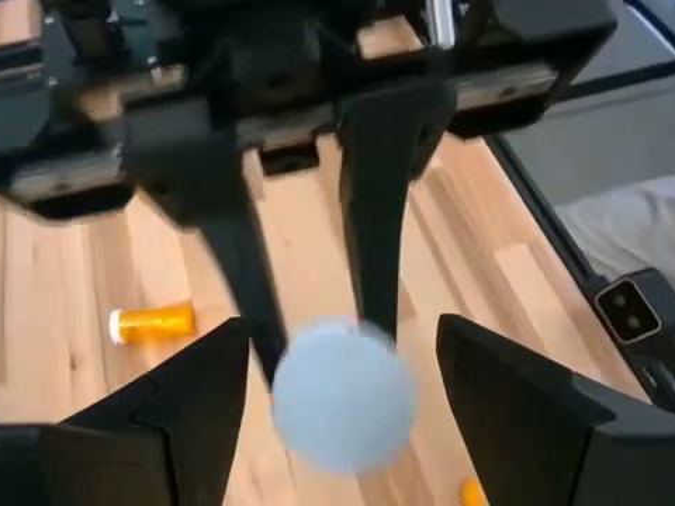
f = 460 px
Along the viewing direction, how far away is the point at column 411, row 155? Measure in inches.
About 4.8 in from the camera.
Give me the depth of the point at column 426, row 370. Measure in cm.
It's about 36.3 cm away.
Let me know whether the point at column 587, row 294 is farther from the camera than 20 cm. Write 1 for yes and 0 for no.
1
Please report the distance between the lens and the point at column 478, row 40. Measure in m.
About 0.134 m from the camera.
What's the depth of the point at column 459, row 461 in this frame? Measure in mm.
It's about 333 mm away.
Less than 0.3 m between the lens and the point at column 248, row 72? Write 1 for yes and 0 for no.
1
